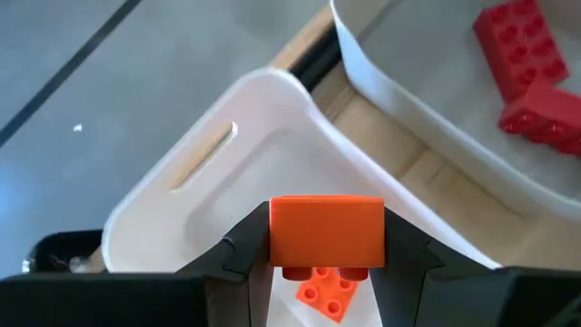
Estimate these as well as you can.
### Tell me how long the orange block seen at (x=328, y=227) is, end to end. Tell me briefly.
close to 3.2 cm

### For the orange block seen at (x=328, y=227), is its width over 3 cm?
no

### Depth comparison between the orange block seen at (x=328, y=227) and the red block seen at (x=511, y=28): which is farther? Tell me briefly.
Looks like the red block.

